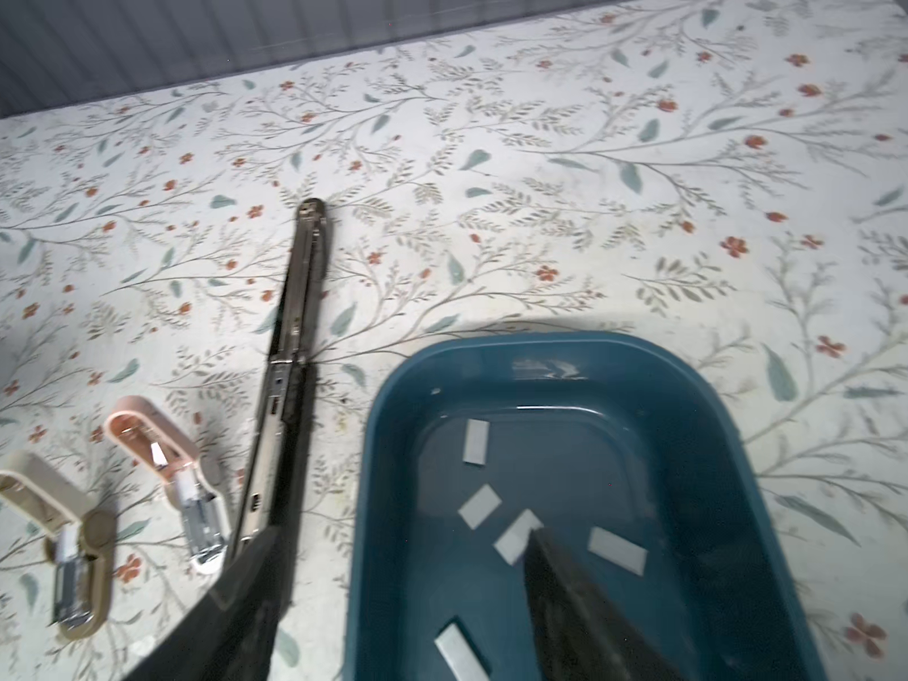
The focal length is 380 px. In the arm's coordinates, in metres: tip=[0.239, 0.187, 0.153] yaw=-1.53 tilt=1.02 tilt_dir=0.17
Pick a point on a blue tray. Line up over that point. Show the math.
Blue tray: pixel (529, 347)
Where the gripper would land: (449, 563)
Gap right in the image ~ 0.052 m
Gap up in the image ~ 0.090 m
Image right, in the arm's axes = (cos(yaw), sin(yaw)) = (cos(-1.53), sin(-1.53)) = (0.041, -0.999)
Image up, in the arm's axes = (-sin(yaw), cos(yaw)) = (0.999, 0.041)
Move = gap right * image right + gap up * image up = 0.052 * (0.041, -0.999) + 0.090 * (0.999, 0.041) = (0.092, -0.048) m
Target = tip + move = (0.239, 0.187) + (0.092, -0.048) = (0.331, 0.139) m
Length of the move = sqrt(0.092**2 + (-0.048)**2) = 0.104 m
Lined up already (within 0.02 m)? 0.104 >= 0.02, so no
